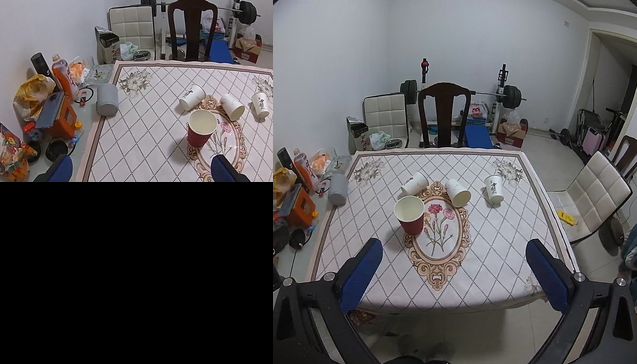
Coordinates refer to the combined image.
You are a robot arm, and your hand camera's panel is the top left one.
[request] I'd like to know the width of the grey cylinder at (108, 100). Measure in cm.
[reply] Approximately 8 centimeters.
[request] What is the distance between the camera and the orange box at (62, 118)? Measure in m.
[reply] 0.53 meters or so.
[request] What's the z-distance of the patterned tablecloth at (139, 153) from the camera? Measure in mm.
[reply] Close to 534 millimeters.
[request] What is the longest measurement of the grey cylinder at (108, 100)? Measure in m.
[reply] It comes to about 0.13 meters.
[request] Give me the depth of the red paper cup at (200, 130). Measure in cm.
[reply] Somewhere near 45 centimeters.
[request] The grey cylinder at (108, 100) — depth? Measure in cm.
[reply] The camera is 60 centimeters from the grey cylinder at (108, 100).
